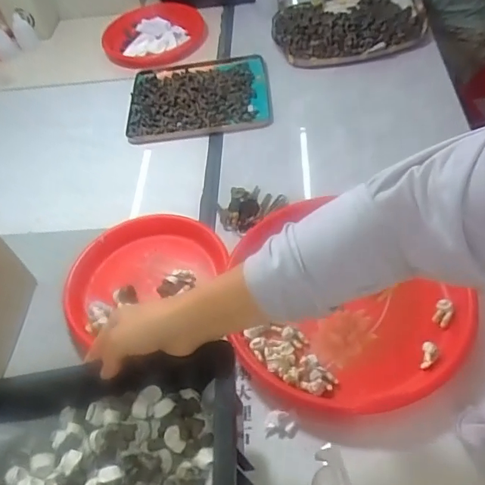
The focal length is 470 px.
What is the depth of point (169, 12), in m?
1.009
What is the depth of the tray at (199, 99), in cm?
90.1
